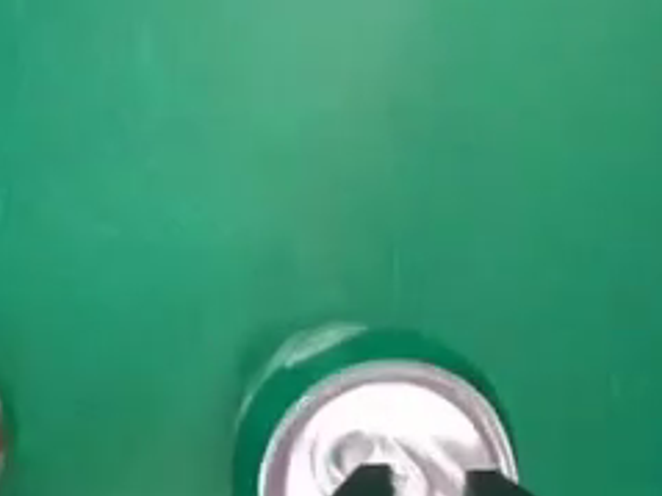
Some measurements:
1. What's the distance to the point at (200,278) from the camera position?
A: 95.9 cm
B: 53.2 cm
C: 16.4 cm
D: 29.5 cm
D: 29.5 cm
2. So how far is the point at (378,156) from the point at (220,228)?
A: 5.8 cm
B: 3.5 cm
A: 5.8 cm
3. Camera-to-point at (610,436) range?
A: 63.4 cm
B: 31.4 cm
B: 31.4 cm
4. Check whether the distance from the camera to the point at (220,228) is below 20 cm.
A: Yes
B: No
B: No
5. I'm wondering how far the point at (200,278) is from the point at (236,209). Report lengths in cm.
2.5 cm
6. Camera distance of the point at (236,209)?
A: 256.3 cm
B: 29.7 cm
C: 125.0 cm
D: 61.0 cm
B: 29.7 cm
7. From the camera's point of view, is the point at (389,325) more than 20 cm away?
A: Yes
B: No
A: Yes
8. Quick one: depth of the point at (170,228)?
A: 29.4 cm
B: 13.5 cm
A: 29.4 cm
